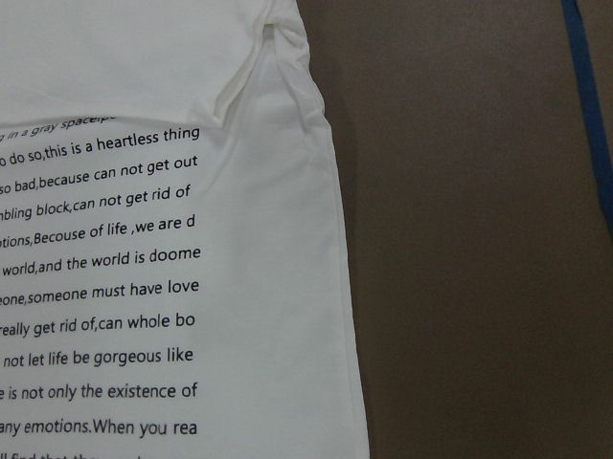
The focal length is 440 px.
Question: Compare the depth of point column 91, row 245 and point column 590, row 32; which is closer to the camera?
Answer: The closer one is point column 590, row 32.

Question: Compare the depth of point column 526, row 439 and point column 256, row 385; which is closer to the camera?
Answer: The closer one is point column 526, row 439.

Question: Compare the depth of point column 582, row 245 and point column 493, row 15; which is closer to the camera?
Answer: The closer one is point column 582, row 245.

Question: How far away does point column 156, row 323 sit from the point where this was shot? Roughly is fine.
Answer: About 12in.

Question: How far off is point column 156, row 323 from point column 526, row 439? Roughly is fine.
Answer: Around 9in.

